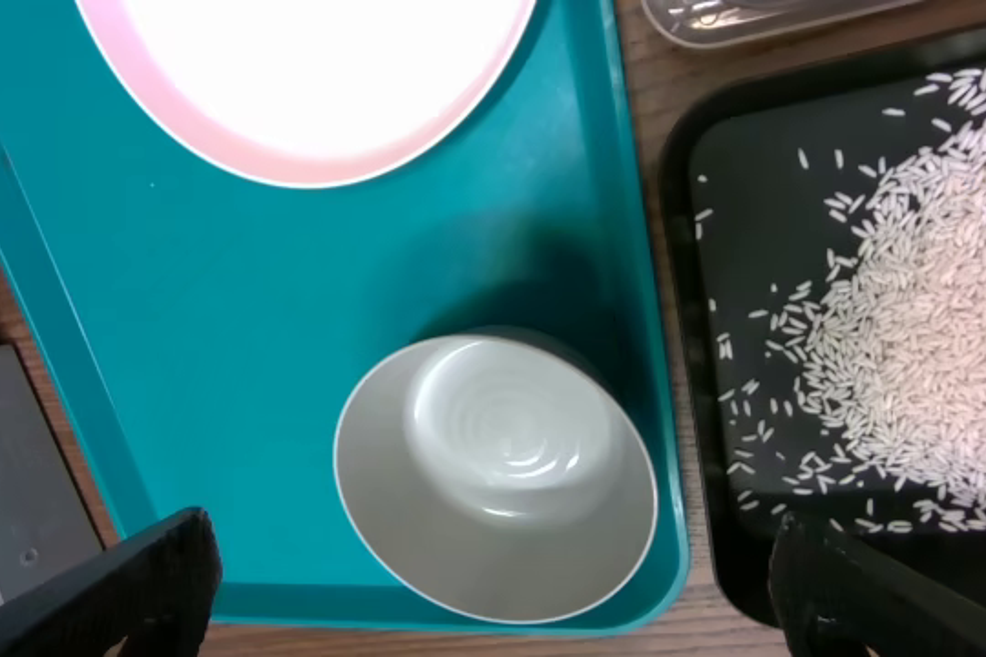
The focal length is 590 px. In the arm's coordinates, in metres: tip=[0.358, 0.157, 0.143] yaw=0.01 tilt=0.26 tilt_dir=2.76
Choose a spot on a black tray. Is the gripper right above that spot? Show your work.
Black tray: pixel (811, 108)
Going straight down, the gripper lands at: (583, 297)
Gap right in the picture ~ 0.071 m
Gap up in the picture ~ 0.069 m
Picture right, in the arm's axes = (cos(yaw), sin(yaw)) = (cos(0.01), sin(0.01)) = (1.000, 0.010)
Picture up, in the arm's axes = (-sin(yaw), cos(yaw)) = (-0.010, 1.000)
Move = gap right * picture right + gap up * picture up = 0.071 * (1.000, 0.010) + 0.069 * (-0.010, 1.000) = (0.070, 0.070) m
Target = tip + move = (0.358, 0.157) + (0.070, 0.070) = (0.428, 0.227) m
Distance to move = sqrt(0.070**2 + 0.070**2) = 0.099 m
Lined up (within 0.02 m)? 0.099 >= 0.02, so no
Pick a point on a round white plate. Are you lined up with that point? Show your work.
Round white plate: pixel (307, 90)
Going straight down, the gripper lands at: (583, 297)
Gap right in the picture ~ -0.109 m
Gap up in the picture ~ 0.076 m
Picture right, in the arm's axes = (cos(yaw), sin(yaw)) = (cos(0.01), sin(0.01)) = (1.000, 0.010)
Picture up, in the arm's axes = (-sin(yaw), cos(yaw)) = (-0.010, 1.000)
Move = gap right * picture right + gap up * picture up = -0.109 * (1.000, 0.010) + 0.076 * (-0.010, 1.000) = (-0.110, 0.075) m
Target = tip + move = (0.358, 0.157) + (-0.110, 0.075) = (0.248, 0.232) m
Distance to move = sqrt((-0.110)**2 + 0.075**2) = 0.133 m
Lined up (within 0.02 m)? 0.133 >= 0.02, so no
